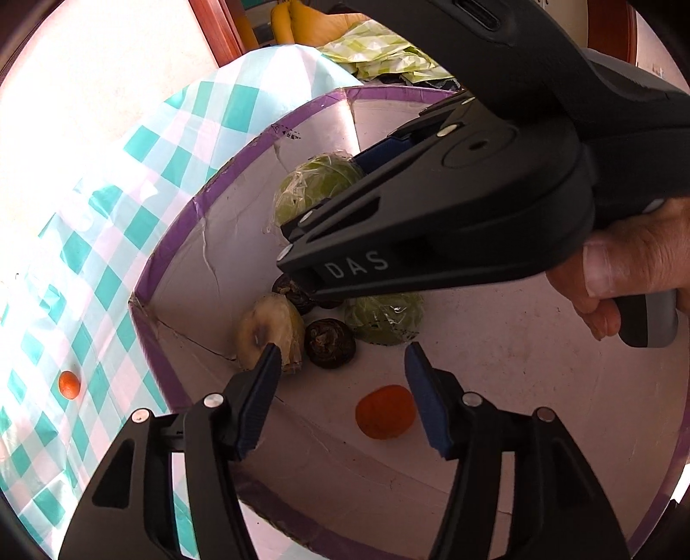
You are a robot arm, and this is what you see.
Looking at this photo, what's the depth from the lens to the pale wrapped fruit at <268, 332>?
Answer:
0.175 meters
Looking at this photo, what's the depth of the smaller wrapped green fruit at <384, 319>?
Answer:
0.173 meters
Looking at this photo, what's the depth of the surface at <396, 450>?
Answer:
0.152 meters
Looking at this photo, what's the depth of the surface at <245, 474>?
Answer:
0.069 meters
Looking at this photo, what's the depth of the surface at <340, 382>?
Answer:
0.183 meters
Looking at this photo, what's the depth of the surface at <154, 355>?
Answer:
0.095 meters
